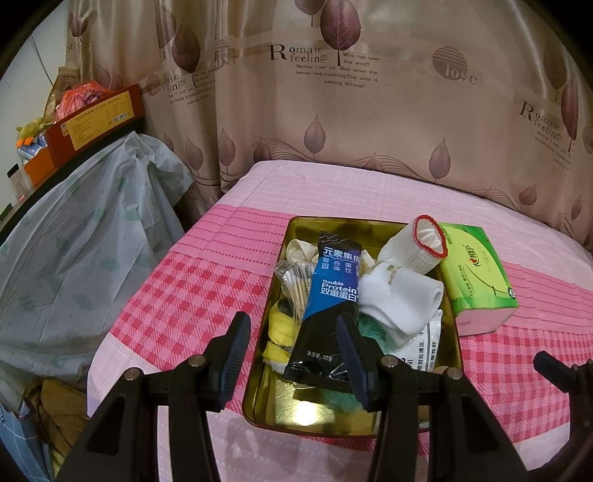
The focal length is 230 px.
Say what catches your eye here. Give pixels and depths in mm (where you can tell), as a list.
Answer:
- green tissue pack (478,274): 176 mm
- red cuff (419,245): 198 mm
- plastic-covered bulk (93,241)
- leaf-patterned curtain (334,111): 406 mm

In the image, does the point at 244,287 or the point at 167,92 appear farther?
the point at 167,92

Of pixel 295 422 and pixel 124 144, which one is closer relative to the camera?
pixel 295 422

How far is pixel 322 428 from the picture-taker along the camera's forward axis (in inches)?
5.98

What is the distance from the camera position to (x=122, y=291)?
0.561 metres

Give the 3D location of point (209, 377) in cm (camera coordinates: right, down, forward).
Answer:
(-3.0, 4.4, 7.0)

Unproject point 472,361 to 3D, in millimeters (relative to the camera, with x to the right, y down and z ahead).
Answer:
(199, 117, 171)

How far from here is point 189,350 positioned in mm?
213

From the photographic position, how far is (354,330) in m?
0.097

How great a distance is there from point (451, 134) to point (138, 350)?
2.106ft

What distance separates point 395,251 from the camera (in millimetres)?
235

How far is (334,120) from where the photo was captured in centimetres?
42.0

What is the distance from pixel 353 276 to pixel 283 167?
394mm

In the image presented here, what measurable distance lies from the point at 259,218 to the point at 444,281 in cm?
28.7

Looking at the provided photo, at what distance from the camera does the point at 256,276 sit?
0.935 feet

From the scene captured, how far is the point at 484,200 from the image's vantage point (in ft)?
1.263

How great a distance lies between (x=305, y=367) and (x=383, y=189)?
393 mm

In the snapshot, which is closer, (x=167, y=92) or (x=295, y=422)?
(x=295, y=422)
